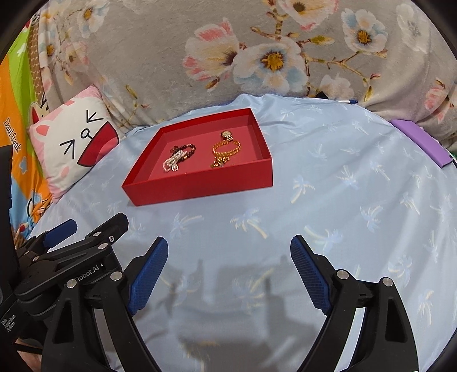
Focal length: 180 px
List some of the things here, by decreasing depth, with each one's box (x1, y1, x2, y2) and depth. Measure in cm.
1. white pearl bracelet: [163, 150, 188, 173]; 33.9 cm
2. red box: [122, 108, 273, 206]; 24.7 cm

